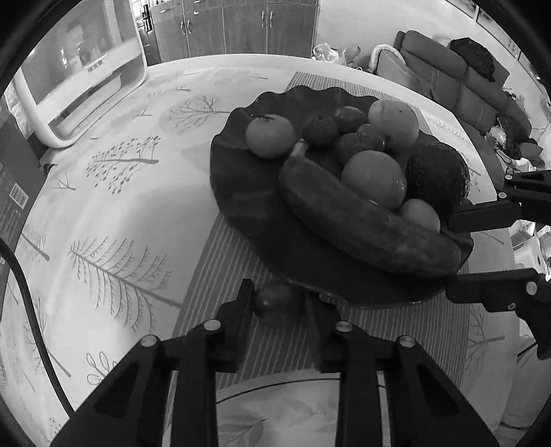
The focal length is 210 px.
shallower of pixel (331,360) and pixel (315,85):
pixel (331,360)
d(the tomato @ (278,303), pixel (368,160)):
10.1 centimeters
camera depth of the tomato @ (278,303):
10.2 centimeters
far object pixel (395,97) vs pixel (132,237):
pixel (395,97)
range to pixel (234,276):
13.2 centimeters
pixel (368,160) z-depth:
12.0 centimeters
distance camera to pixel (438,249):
9.7 centimeters
